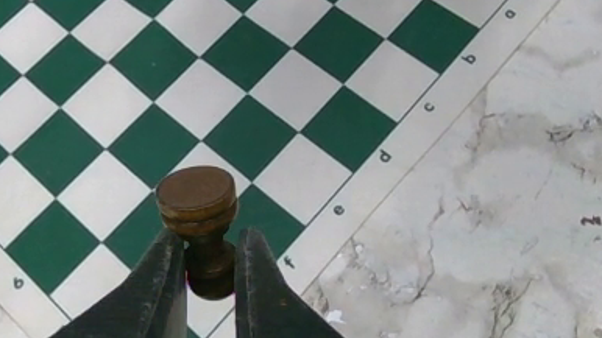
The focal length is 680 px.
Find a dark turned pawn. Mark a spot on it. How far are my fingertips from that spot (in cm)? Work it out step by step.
Where the fingertips would meet: at (213, 244), depth ≈ 14.9 cm
Dark turned pawn: at (197, 190), depth ≈ 13.3 cm
Ahead = object depth − fingertip depth = 13.3 − 14.9 = -1.6 cm
Right of the fingertips ≈ -0.2 cm
Down from the fingertips ≈ -1.3 cm
Total distance = √(ahead² + right² + down²) = √((-1.6)² + (-0.2)² + (-1.3)²) = 2.1 cm
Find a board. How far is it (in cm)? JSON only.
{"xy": [233, 38], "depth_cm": 38.6}
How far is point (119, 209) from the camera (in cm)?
35.2
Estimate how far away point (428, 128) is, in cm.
35.1
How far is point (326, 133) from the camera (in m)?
0.356
